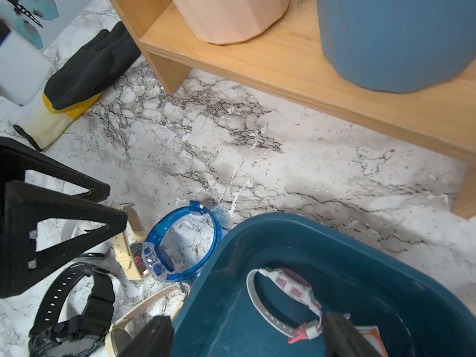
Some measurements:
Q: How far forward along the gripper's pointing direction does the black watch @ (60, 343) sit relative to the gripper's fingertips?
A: 5.2 cm forward.
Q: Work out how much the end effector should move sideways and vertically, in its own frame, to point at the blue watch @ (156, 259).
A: It's 7.7 cm left and 5.0 cm down in the gripper's frame.
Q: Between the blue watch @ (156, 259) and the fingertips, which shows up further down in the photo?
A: In the photo, the fingertips appear further down.
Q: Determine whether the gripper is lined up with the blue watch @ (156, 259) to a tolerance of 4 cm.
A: No.
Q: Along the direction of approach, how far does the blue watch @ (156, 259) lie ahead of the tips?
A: The blue watch @ (156, 259) is 9.9 cm ahead.
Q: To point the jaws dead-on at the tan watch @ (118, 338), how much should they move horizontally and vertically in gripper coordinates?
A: The alignment correction needed for the tan watch @ (118, 338) in the end effector's frame is 10.8 cm left and 10.2 cm down.
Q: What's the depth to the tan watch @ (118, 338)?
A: 19.8 cm.
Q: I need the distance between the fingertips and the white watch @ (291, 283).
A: Something like 8.6 cm.
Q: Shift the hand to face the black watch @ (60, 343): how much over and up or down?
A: Shift it 14.8 cm left and 9.2 cm down.
